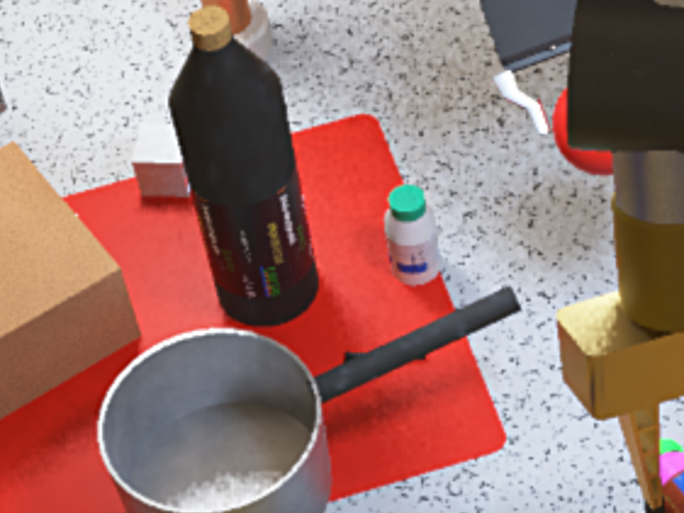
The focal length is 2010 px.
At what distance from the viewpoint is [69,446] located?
5.354 feet

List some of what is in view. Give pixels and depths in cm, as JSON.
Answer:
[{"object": "pot", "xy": [242, 438], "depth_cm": 161.3}, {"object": "cube", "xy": [159, 161], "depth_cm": 176.1}, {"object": "bottle", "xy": [412, 237], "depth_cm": 165.2}]

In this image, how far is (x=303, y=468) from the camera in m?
1.486

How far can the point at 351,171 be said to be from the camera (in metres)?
1.790

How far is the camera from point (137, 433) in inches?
62.93

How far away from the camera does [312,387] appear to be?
1.526 metres

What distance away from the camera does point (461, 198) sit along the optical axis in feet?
5.761

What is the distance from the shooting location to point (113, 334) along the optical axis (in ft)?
5.489

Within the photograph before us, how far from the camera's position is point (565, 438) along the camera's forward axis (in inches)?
62.33
